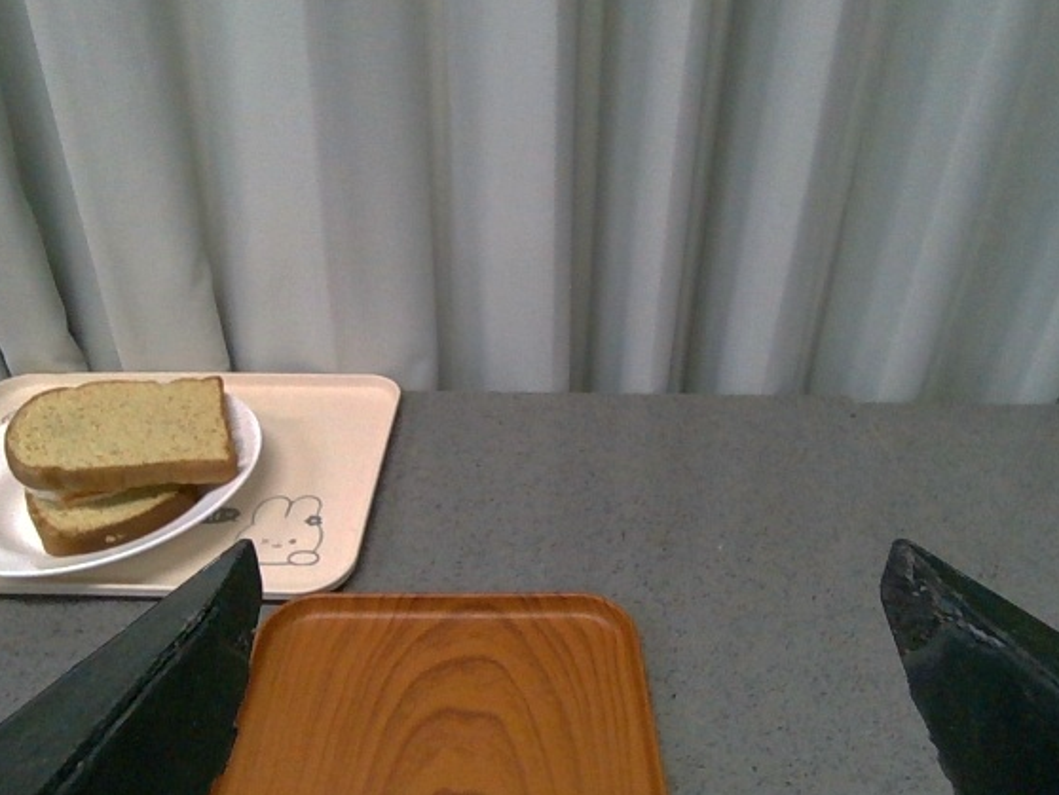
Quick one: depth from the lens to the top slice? Around 49.8 centimeters
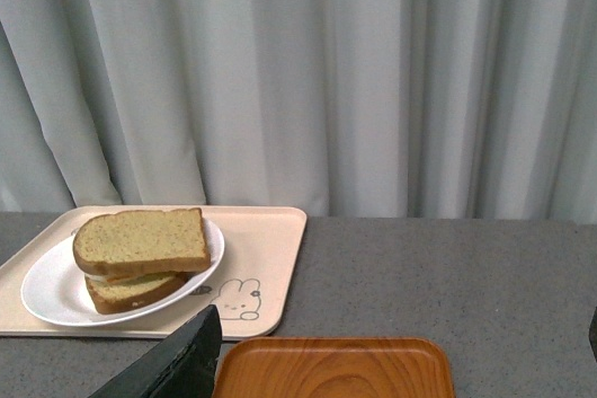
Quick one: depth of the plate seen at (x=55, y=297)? Around 52.8 centimeters
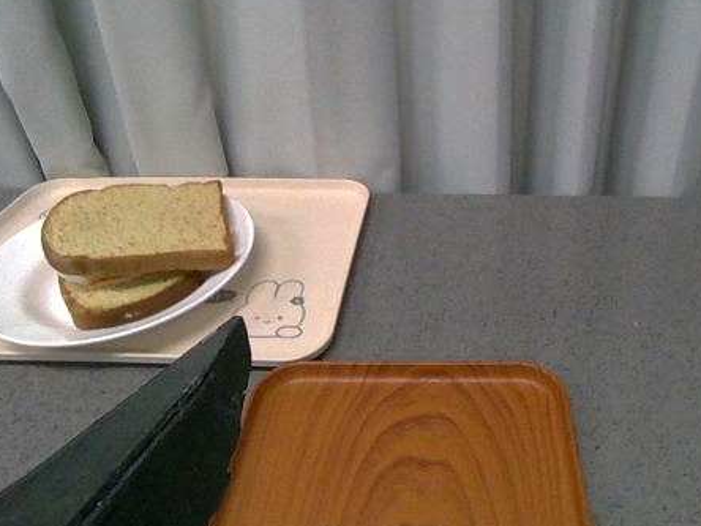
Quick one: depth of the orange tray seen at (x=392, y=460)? Around 40.0 centimeters
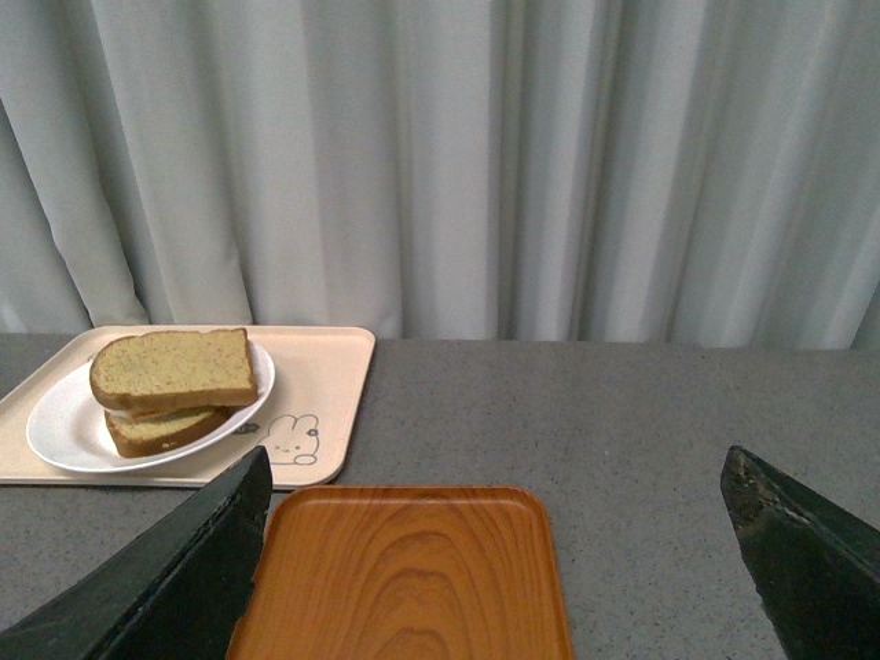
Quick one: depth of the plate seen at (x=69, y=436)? Around 52.9 centimeters
